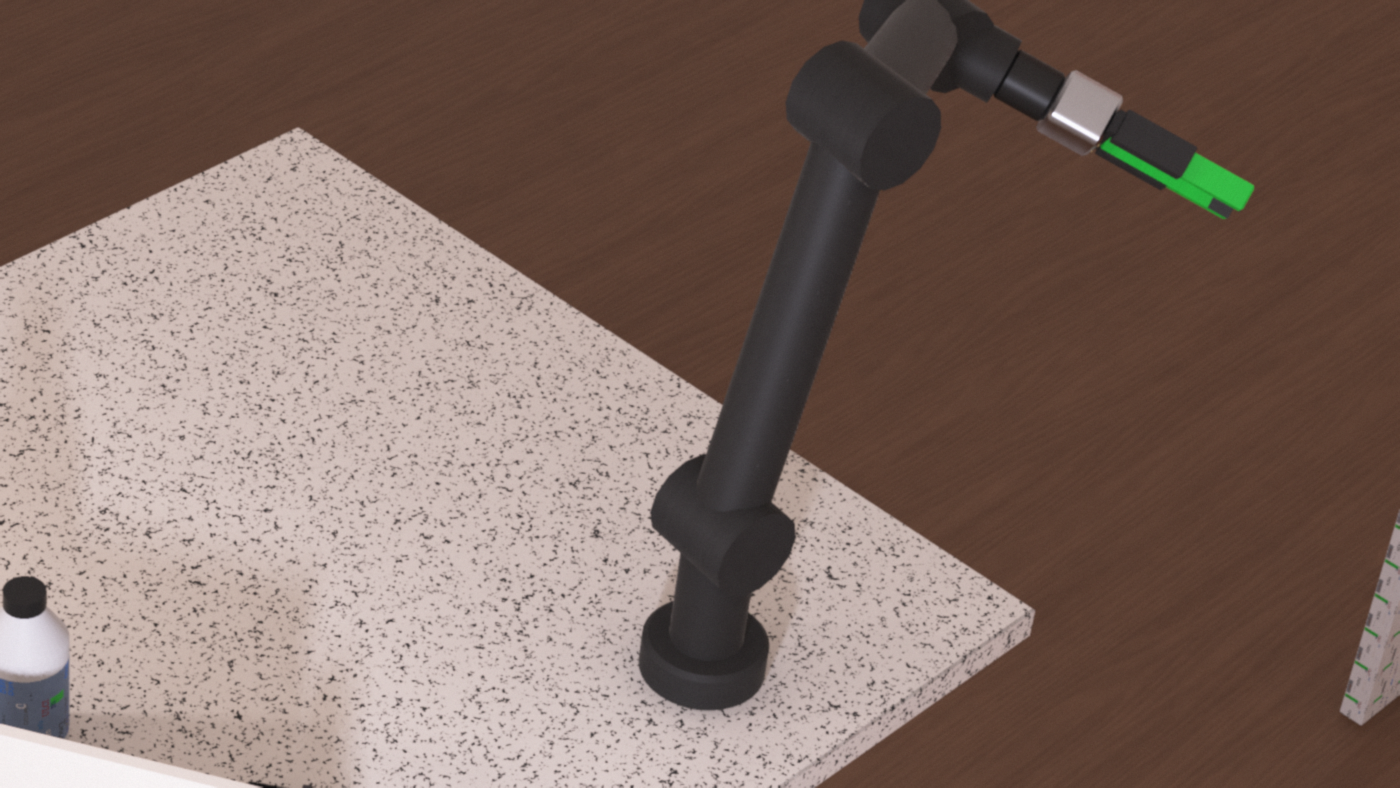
Q: Work out how far the bottle at (33, 661) is from the camera's viewpoint. No need to be exact. Spell it out.
A: two hundred fifty centimetres
Q: Work out how far point (1043, 95) is from the camera's viewpoint. No need to be exact. Spell it out.
A: two hundred eighty-three centimetres
Q: Work out how far point (1075, 727) is from the camera's viewpoint. No need to be exact. Spell it out.
A: four hundred nine centimetres
Q: Work out how far point (45, 696) is from the camera's viewpoint. No need to be exact. Spell it out.
A: two hundred fifty-three centimetres
Q: Work out how far point (665, 653) is from the camera's viewpoint. No need to be exact. Spell it out.
A: two hundred sixty-eight centimetres
Q: Work out how far point (733, 287) is from the camera's viewpoint. No need to be exact. Spell it out.
A: four hundred sixty-eight centimetres
Q: Let me know the depth of point (964, 71). No need to be exact. Spell it out.
A: two hundred eighty-two centimetres
